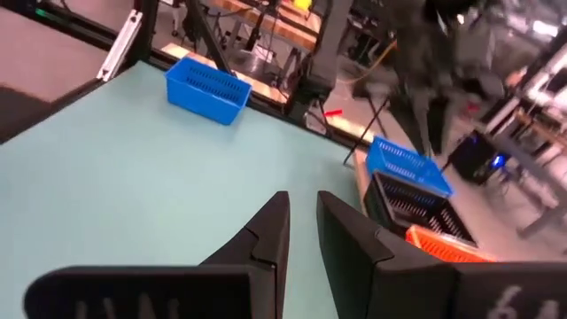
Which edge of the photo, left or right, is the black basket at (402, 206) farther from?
Left
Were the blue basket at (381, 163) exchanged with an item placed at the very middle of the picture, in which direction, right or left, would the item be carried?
Right
